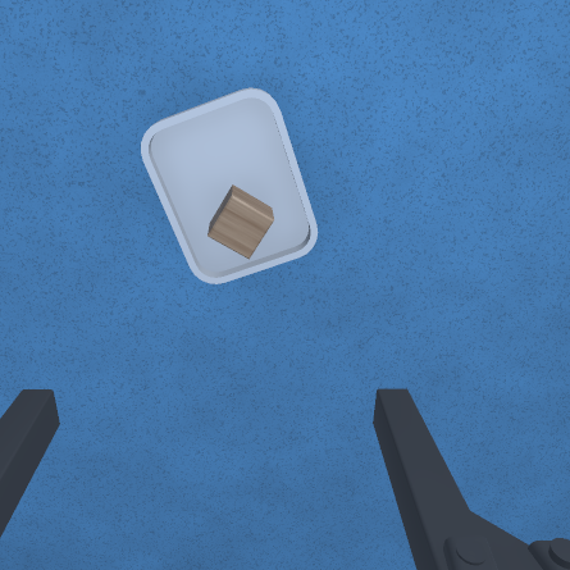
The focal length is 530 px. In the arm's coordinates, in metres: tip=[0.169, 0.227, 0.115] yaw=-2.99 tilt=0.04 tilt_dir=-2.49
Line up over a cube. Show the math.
Cube: pixel (241, 222)
Where the gripper would land: (228, 227)
Gap right in the picture ≈ 0.007 m
Gap up in the picture ≈ 0.003 m
Picture right, in the arm's axes = (cos(yaw), sin(yaw)) = (cos(-2.99), sin(-2.99)) = (-0.989, -0.151)
Picture up, in the arm's axes = (-sin(yaw), cos(yaw)) = (0.151, -0.989)
Move = gap right × picture right + gap up × picture up = 0.007 × (-0.989, -0.151) + 0.003 × (0.151, -0.989) = (-0.006, -0.004) m
Goal = tip + move = (0.169, 0.227) + (-0.006, -0.004) = (0.163, 0.223) m
Length of the move = √((-0.006)² + (-0.004)²) = 0.007 m
Lined up before moving (within 0.02 m)? 0.007 < 0.02, so yes
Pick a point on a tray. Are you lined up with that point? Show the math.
Tray: pixel (218, 160)
Where the gripper would land: (228, 227)
Gap right in the picture ≈ -0.006 m
Gap up in the picture ≈ 0.029 m
Picture right, in the arm's axes = (cos(yaw), sin(yaw)) = (cos(-2.99), sin(-2.99)) = (-0.989, -0.151)
Picture up, in the arm's axes = (-sin(yaw), cos(yaw)) = (0.151, -0.989)
Move = gap right × picture right + gap up × picture up = -0.006 × (-0.989, -0.151) + 0.029 × (0.151, -0.989) = (0.010, -0.028) m
Goal = tip + move = (0.169, 0.227) + (0.010, -0.028) = (0.179, 0.199) m
Length of the move = √(0.010² + (-0.028)²) = 0.030 m
Lined up (within 0.02 m)? 0.030 ≥ 0.02, so no
